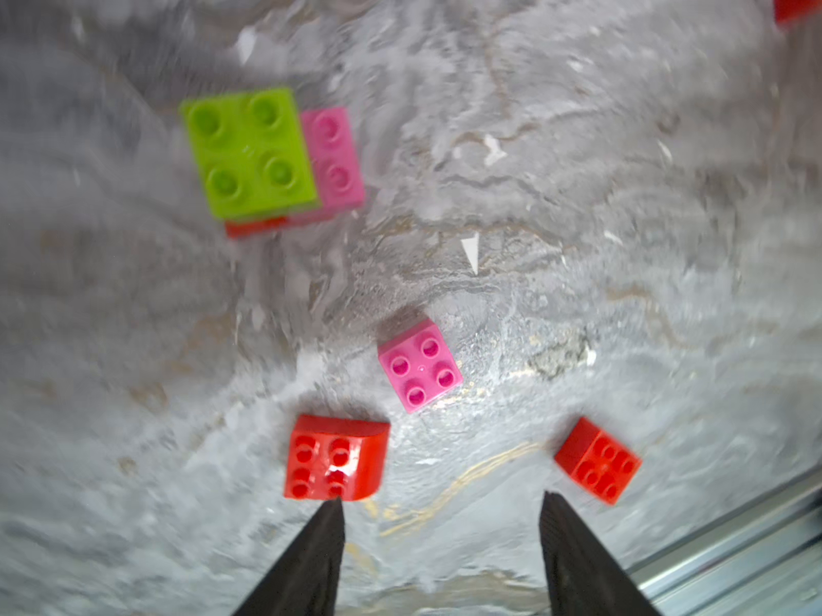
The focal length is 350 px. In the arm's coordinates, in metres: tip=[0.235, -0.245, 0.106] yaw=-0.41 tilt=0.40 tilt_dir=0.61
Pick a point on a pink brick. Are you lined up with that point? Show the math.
Pink brick: at (419, 365)
Where the gripper would land: (410, 408)
Error right in the picture ~ 0.005 m
Error up in the picture ~ 0.019 m
Picture right, in the arm's axes = (cos(yaw), sin(yaw)) = (cos(-0.41), sin(-0.41)) = (0.917, -0.399)
Picture up, in the arm's axes = (-sin(yaw), cos(yaw)) = (0.399, 0.917)
Move = error right * picture right + error up * picture up = 0.005 * (0.917, -0.399) + 0.019 * (0.399, 0.917) = (0.012, 0.015) m
New position = tip + move = (0.235, -0.245) + (0.012, 0.015) = (0.247, -0.230) m
Distance to move = sqrt(0.012**2 + 0.015**2) = 0.019 m
Lined up (within 0.02 m)? 0.019 < 0.02, so yes
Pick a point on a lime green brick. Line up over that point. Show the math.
Lime green brick: at (249, 152)
Where the gripper would land: (410, 408)
Error right in the picture ~ -0.053 m
Error up in the picture ~ 0.095 m
Picture right, in the arm's axes = (cos(yaw), sin(yaw)) = (cos(-0.41), sin(-0.41)) = (0.917, -0.399)
Picture up, in the arm's axes = (-sin(yaw), cos(yaw)) = (0.399, 0.917)
Move = error right * picture right + error up * picture up = -0.053 * (0.917, -0.399) + 0.095 * (0.399, 0.917) = (-0.011, 0.108) m
New position = tip + move = (0.235, -0.245) + (-0.011, 0.108) = (0.224, -0.137) m
Distance to move = sqrt((-0.011)**2 + 0.108**2) = 0.109 m
Already lined up (within 0.02 m)? 0.109 >= 0.02, so no
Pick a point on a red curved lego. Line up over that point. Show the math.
Red curved lego: at (335, 458)
Where the gripper would land: (410, 408)
Error right in the picture ~ -0.035 m
Error up in the picture ~ -0.020 m
Picture right, in the arm's axes = (cos(yaw), sin(yaw)) = (cos(-0.41), sin(-0.41)) = (0.917, -0.399)
Picture up, in the arm's axes = (-sin(yaw), cos(yaw)) = (0.399, 0.917)
Move = error right * picture right + error up * picture up = -0.035 * (0.917, -0.399) + (-0.020) * (0.399, 0.917) = (-0.040, -0.004) m
New position = tip + move = (0.235, -0.245) + (-0.040, -0.004) = (0.195, -0.249) m
Distance to move = sqrt((-0.040)**2 + (-0.004)**2) = 0.040 m
Already lined up (within 0.02 m)? 0.040 >= 0.02, so no
